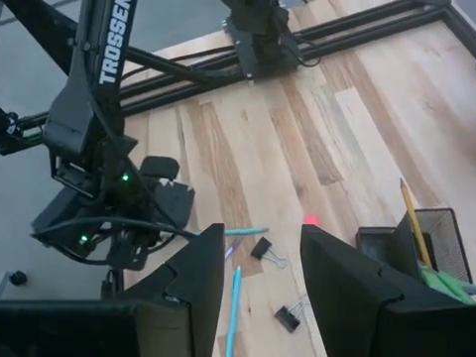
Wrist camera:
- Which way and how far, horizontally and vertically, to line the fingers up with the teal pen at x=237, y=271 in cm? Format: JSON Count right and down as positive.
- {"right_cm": -0.4, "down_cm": 25.7}
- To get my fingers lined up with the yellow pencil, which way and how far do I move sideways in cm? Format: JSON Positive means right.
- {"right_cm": 21.8}
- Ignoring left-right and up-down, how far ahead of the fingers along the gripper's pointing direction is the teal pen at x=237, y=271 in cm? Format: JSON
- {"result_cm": 32.9}
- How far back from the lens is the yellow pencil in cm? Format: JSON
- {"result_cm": 39.9}
